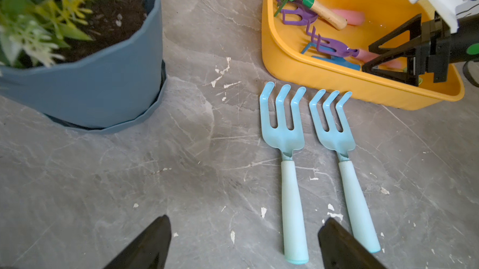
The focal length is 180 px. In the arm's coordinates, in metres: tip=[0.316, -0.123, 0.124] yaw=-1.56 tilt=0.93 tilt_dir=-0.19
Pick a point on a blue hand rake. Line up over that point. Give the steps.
Blue hand rake: at (282, 139)
Spot straight below the gripper: (214, 220)
Gap right in the picture ≈ 0.088 m
Gap up in the picture ≈ 0.095 m
Picture right, in the arm's axes = (cos(yaw), sin(yaw)) = (cos(-1.56), sin(-1.56)) = (0.011, -1.000)
Picture up, in the arm's axes = (-sin(yaw), cos(yaw)) = (1.000, 0.011)
Move = gap right × picture right + gap up × picture up = 0.088 × (0.011, -1.000) + 0.095 × (1.000, 0.011) = (0.096, -0.087) m
Target = tip + move = (0.316, -0.123) + (0.096, -0.087) = (0.412, -0.210) m
Distance to move = √(0.096² + (-0.087)²) = 0.130 m
Lined up before the move (within 0.02 m)? 0.130 ≥ 0.02, so no
